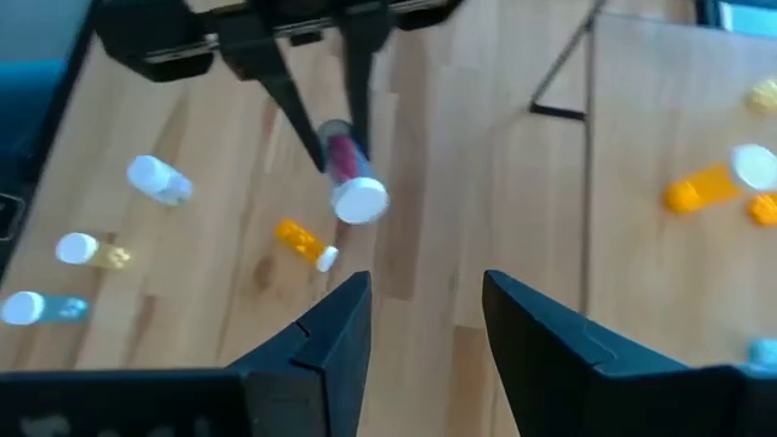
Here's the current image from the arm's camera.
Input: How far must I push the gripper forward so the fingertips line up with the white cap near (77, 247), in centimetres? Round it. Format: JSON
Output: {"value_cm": 21}
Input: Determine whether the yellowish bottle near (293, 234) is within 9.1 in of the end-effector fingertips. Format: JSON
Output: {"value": false}
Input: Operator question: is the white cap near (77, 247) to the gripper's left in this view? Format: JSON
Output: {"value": true}
